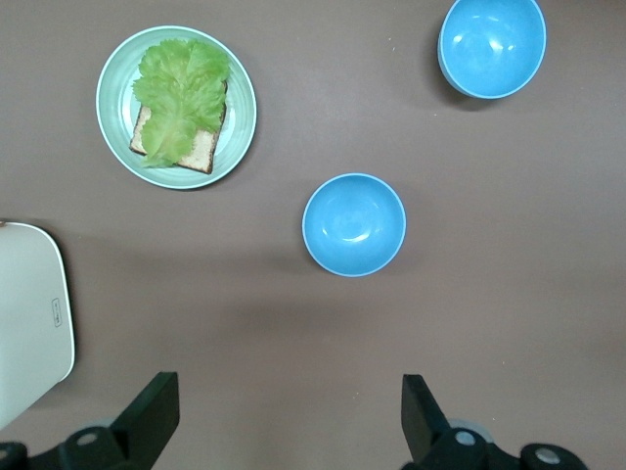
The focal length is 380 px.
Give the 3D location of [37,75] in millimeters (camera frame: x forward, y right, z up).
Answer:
(486, -360, 211)

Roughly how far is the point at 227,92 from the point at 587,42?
500 millimetres

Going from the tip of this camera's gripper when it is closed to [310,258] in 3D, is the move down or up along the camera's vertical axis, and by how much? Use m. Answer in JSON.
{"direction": "up", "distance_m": 0.034}

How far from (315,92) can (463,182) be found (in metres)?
0.24

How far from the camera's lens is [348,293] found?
559 mm

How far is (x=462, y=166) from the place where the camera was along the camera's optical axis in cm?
53.9

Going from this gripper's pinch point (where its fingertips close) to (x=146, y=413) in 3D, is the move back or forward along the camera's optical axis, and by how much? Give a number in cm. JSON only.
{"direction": "back", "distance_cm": 4.3}

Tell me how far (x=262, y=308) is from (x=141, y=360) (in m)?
0.20

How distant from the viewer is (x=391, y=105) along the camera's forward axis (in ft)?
1.71

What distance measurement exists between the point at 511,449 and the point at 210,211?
24.17 inches

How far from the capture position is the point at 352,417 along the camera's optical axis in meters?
0.59

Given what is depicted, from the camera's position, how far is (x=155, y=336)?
0.55m

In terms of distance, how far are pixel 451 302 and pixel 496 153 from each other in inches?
8.92

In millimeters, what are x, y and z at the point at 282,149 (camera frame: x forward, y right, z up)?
(520, -46, 123)

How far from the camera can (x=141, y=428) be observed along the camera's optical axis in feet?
0.39

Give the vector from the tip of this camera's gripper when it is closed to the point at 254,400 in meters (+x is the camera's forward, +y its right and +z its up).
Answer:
(0.414, -0.084, -0.185)

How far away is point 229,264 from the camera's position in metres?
0.54

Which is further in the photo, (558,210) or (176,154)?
(558,210)

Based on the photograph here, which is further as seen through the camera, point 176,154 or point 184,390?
point 184,390

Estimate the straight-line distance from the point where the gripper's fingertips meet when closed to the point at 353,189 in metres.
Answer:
0.37

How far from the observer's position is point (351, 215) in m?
0.53

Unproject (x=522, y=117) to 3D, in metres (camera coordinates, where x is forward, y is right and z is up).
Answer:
(0.533, 0.293, 0.172)

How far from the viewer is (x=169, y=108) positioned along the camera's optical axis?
1.532 ft

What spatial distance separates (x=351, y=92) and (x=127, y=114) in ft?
0.97
